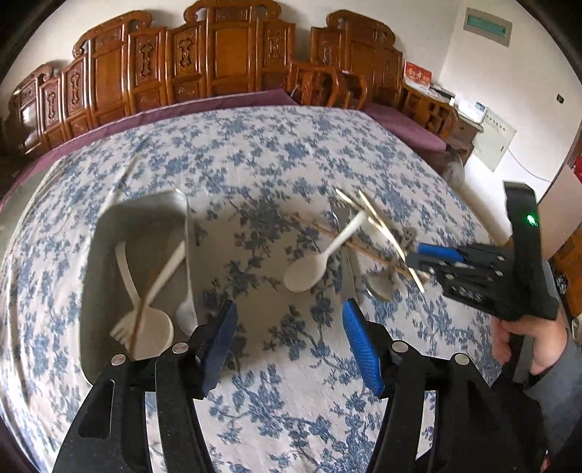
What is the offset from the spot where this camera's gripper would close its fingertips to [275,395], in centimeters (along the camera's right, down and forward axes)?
(-1.3, 9.8, 3.8)

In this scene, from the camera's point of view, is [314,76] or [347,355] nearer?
[347,355]

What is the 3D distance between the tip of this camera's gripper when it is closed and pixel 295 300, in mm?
101

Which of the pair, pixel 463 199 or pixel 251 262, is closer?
pixel 251 262

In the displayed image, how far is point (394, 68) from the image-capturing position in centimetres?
106.3

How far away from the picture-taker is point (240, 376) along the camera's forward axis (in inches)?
6.92

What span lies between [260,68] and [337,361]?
1323 millimetres

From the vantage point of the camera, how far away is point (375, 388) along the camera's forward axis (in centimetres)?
6.6

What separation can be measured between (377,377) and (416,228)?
31.7 cm

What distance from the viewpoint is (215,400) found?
0.158m

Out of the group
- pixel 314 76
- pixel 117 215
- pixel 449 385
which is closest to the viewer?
pixel 449 385

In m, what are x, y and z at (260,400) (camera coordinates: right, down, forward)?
(-0.027, 0.135, 0.164)

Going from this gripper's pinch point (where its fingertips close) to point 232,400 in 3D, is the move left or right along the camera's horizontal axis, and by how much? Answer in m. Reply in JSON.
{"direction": "left", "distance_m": 0.051}

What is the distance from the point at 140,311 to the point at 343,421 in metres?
0.221

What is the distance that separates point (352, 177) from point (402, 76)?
1.501 meters

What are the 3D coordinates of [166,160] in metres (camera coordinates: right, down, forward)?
(-0.240, -0.167, 0.359)

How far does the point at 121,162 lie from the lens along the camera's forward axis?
354 millimetres

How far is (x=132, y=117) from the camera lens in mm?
781

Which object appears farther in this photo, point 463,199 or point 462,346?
point 463,199

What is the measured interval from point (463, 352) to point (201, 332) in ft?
0.993

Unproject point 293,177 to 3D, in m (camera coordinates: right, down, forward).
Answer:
(0.004, -0.116, 0.357)

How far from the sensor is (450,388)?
50 millimetres

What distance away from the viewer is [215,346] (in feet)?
0.269

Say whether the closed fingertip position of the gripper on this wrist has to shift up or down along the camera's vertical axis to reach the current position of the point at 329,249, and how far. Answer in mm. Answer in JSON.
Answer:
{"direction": "up", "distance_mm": 33}

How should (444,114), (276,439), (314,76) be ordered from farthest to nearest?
(444,114) > (314,76) > (276,439)

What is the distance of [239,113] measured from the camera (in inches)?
20.57

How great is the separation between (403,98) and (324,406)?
1.734m
